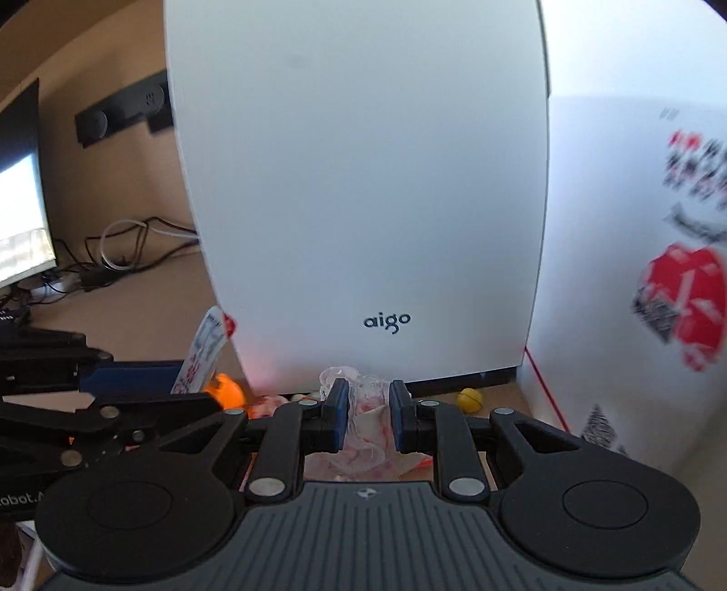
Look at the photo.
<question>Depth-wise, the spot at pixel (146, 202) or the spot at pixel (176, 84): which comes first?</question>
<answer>the spot at pixel (176, 84)</answer>
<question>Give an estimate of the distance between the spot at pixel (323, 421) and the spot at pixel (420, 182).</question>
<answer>roughly 13.1 cm</answer>
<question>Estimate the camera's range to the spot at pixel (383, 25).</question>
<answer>roughly 12.6 cm</answer>
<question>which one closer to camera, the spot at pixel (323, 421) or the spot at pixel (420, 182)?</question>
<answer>the spot at pixel (323, 421)</answer>
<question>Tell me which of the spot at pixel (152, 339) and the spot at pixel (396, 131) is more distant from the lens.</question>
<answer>the spot at pixel (152, 339)</answer>
